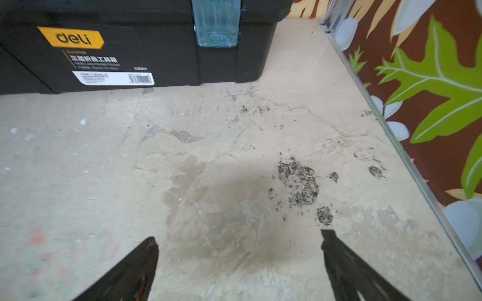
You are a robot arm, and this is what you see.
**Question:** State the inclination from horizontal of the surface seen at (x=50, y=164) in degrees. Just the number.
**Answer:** 0

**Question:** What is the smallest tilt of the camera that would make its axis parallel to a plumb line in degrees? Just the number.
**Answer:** 28

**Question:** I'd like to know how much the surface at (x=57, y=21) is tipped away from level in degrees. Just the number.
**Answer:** 83

